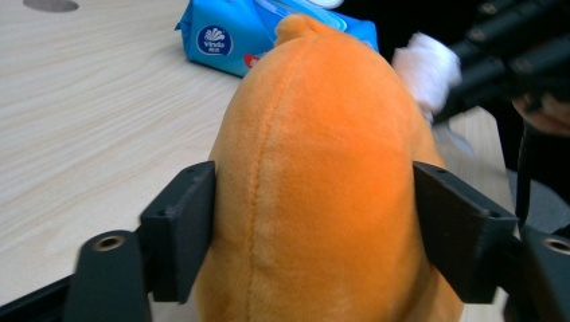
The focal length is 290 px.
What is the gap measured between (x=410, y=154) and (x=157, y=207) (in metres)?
0.073

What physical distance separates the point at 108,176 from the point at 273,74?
0.144 metres

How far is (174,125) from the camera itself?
0.742ft

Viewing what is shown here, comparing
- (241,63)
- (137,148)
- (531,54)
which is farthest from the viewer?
(241,63)

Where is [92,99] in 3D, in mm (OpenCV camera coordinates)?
(-149, -48, 224)

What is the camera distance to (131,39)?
309mm

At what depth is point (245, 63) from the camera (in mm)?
284

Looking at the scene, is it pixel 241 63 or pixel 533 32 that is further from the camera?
pixel 241 63

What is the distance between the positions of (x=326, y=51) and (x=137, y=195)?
142 mm

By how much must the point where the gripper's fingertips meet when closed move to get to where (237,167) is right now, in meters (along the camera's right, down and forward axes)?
(-0.023, -0.006, -0.033)

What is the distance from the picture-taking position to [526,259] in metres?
0.060

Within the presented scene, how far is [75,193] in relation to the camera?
0.163 m

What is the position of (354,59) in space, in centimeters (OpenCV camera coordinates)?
(2.1, -3.1, 8.8)

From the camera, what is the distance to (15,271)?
0.129 metres

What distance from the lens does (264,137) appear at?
0.254ft

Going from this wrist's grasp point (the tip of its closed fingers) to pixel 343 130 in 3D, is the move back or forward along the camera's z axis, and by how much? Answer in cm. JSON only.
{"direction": "back", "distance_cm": 3.7}

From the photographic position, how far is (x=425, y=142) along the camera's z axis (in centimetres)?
9.9

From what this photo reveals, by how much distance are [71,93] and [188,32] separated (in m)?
0.117

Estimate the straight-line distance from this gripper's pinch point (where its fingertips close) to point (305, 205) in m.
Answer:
0.042

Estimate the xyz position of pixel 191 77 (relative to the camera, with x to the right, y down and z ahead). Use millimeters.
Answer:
(-91, -82, 282)

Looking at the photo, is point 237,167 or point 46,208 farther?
point 46,208

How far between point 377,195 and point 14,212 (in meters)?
0.179

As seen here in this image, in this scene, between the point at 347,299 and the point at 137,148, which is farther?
the point at 137,148

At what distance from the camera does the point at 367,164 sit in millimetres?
76

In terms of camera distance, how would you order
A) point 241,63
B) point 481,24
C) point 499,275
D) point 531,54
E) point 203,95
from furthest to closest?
point 241,63, point 203,95, point 481,24, point 531,54, point 499,275

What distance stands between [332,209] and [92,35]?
33.7 cm

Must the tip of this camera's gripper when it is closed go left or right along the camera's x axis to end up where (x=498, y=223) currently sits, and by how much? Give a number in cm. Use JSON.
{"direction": "right", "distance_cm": 3.8}
